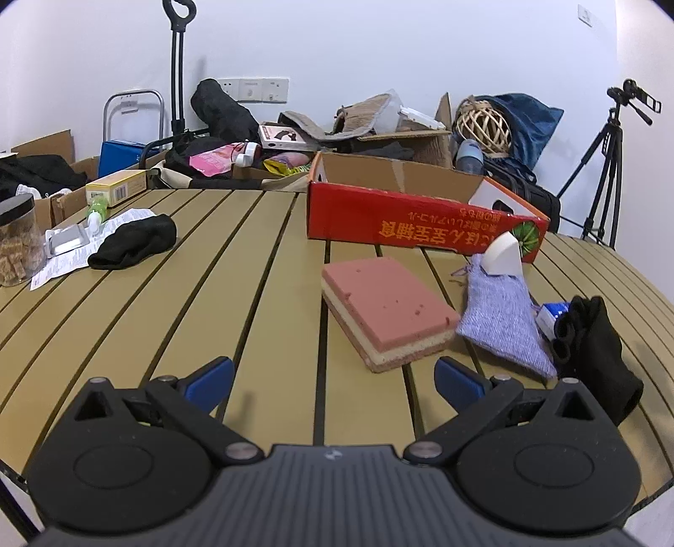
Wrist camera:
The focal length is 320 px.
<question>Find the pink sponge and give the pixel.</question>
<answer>(x=388, y=307)</answer>
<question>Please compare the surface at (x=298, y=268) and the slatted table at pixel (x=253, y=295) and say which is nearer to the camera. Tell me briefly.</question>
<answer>Looks like the slatted table at pixel (x=253, y=295).</answer>
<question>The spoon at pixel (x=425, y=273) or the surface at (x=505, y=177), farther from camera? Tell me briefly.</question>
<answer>This photo doesn't show any spoon.</answer>
